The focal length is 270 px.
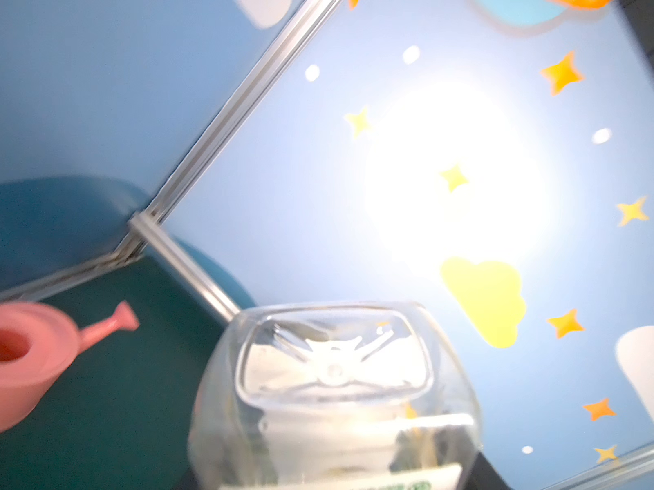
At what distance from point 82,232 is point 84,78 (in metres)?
0.297

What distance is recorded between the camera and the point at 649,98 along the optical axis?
0.451 meters

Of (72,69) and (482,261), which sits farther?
(482,261)

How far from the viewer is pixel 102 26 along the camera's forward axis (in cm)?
26.3

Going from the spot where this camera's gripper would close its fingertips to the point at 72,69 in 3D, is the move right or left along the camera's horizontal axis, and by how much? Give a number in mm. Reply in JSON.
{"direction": "left", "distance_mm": 231}

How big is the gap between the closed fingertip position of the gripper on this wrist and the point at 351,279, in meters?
0.509

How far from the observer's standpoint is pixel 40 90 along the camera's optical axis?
262 millimetres

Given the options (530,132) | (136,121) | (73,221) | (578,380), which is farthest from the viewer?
(578,380)

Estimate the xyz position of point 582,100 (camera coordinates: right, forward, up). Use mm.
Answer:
(421, 461, 220)

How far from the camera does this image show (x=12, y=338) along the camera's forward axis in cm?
29.6

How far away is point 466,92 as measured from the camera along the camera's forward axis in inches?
18.86

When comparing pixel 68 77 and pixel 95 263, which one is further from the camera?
pixel 95 263

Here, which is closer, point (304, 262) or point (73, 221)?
point (73, 221)

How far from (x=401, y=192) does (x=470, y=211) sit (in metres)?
0.135

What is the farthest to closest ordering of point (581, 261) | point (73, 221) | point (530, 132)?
point (581, 261)
point (530, 132)
point (73, 221)

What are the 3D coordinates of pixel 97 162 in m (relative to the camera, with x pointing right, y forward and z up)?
(-0.309, 0.390, 0.102)

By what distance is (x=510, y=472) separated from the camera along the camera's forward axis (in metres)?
0.669

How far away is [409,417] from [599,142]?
0.633m

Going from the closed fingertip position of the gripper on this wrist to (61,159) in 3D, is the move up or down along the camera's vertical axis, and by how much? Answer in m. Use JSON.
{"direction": "up", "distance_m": 0.152}

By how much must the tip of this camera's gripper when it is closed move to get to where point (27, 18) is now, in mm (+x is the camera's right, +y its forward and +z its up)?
(-217, 131, 211)

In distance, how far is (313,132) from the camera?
1.734 ft

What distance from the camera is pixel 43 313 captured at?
1.027 ft

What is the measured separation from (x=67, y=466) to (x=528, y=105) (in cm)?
82.5

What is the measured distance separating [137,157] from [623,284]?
899 mm

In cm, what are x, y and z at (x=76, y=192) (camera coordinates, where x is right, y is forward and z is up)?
(-35.1, 40.2, 6.7)

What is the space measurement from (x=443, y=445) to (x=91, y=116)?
42.9 cm

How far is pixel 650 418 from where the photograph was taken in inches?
22.69
